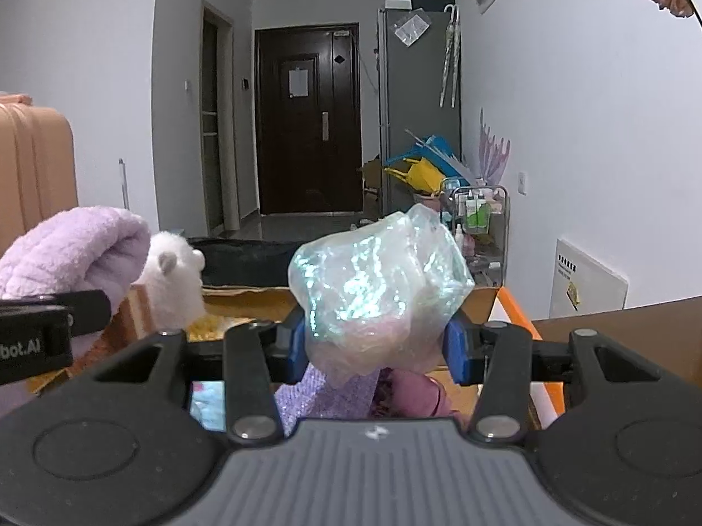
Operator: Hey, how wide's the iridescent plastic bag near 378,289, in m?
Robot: 0.051 meters
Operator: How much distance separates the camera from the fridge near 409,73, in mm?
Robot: 2701 millimeters
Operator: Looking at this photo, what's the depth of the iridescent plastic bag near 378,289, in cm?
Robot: 11.7 centimeters
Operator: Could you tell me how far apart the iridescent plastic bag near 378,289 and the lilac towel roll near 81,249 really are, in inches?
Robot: 5.4 inches
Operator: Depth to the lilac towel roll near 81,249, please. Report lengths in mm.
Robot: 151 millimeters
